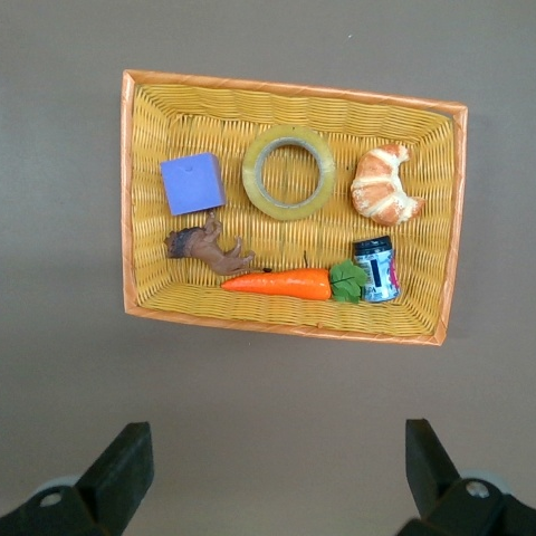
Does the yellow basket near [178, 116] fit in 10 inches of space side to side?
=> No.
How far away does the tape near [281, 134] sit from the point where this was shot?
=> ~19.8 inches.
What is the distance between the tape near [281, 134] and the yellow basket near [178, 116], measured point to point?
=> ~5.5 inches.
